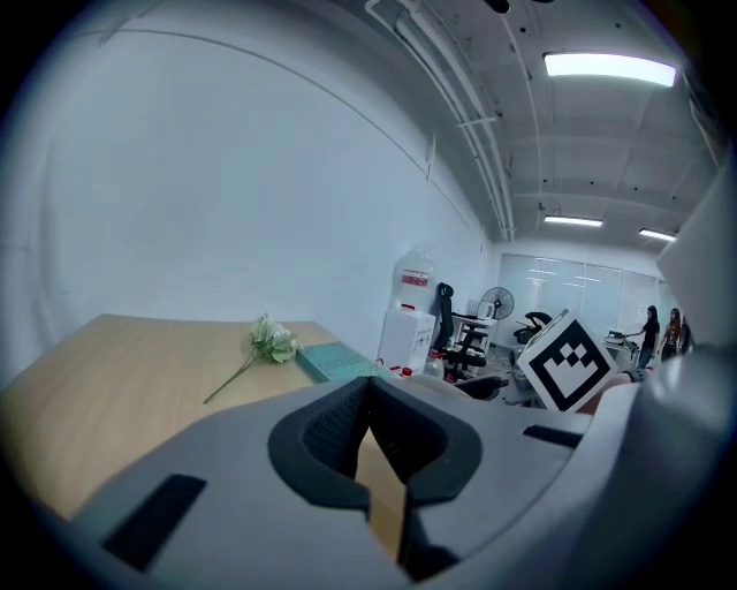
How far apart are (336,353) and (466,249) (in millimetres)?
3017

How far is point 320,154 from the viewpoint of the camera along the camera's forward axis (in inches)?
34.00

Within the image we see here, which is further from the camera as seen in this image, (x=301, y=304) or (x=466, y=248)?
(x=466, y=248)

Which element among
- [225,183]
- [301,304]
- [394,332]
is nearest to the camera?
[225,183]

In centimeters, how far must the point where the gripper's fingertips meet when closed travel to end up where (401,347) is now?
133.9

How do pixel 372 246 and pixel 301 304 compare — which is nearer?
pixel 301 304

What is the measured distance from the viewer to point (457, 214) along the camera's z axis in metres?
2.33

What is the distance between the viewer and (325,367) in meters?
0.45

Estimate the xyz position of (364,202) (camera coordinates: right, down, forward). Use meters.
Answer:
(-0.041, -0.637, 1.149)

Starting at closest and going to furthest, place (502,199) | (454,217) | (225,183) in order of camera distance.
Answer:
(225,183)
(454,217)
(502,199)

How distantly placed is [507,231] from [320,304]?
188.38 inches

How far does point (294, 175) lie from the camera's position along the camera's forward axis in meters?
0.80

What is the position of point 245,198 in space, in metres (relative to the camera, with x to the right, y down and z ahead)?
(-0.584, -0.444, 0.665)

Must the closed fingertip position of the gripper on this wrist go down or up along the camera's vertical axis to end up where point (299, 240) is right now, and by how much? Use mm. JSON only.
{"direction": "up", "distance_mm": 340}

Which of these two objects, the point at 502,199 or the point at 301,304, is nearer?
the point at 301,304

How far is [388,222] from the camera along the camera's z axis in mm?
1346

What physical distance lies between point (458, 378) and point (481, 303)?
3.947 feet

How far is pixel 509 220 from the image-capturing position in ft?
10.18

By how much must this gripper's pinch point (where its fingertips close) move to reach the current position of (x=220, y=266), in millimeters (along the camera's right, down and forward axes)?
(-682, -172, 537)

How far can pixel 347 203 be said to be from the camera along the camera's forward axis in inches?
41.56

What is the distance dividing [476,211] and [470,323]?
229.6 centimetres

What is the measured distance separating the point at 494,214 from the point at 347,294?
496.1 cm

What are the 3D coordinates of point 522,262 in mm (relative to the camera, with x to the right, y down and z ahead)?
(4244, -867, 3981)

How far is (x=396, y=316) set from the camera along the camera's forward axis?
55.78 inches

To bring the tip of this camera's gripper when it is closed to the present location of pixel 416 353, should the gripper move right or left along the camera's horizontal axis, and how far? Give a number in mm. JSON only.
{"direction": "right", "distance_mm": 369}

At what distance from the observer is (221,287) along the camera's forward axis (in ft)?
2.18

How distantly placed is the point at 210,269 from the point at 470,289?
12.490 feet
